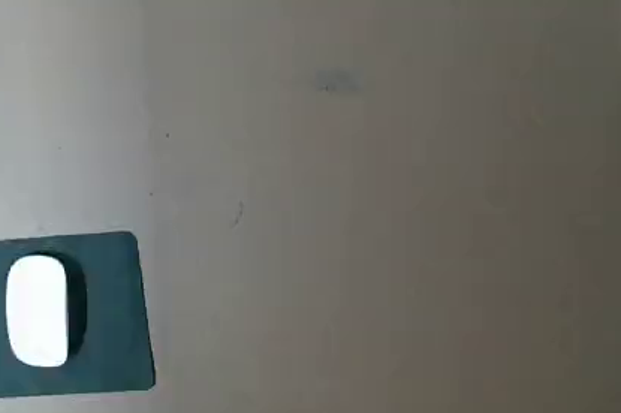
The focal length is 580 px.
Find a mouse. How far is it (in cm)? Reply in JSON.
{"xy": [39, 309], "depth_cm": 55.4}
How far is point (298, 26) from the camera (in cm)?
51.5
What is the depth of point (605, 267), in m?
0.545
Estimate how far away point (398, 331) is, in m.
0.564
